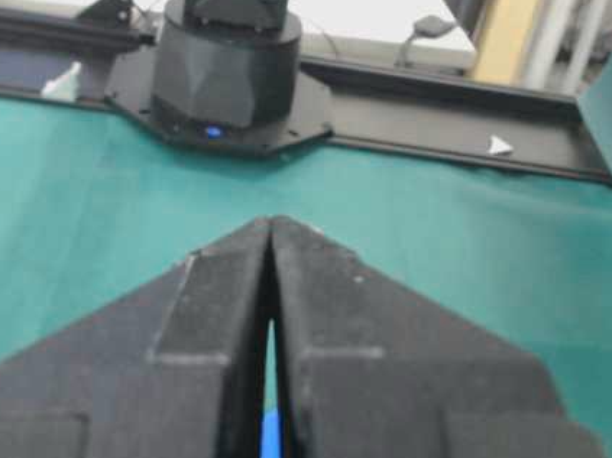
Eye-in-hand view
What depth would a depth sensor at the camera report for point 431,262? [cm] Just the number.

66.5

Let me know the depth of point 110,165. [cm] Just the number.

68.1

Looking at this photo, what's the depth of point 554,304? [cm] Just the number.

65.2

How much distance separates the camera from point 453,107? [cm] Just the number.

90.7

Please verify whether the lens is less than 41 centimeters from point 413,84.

no

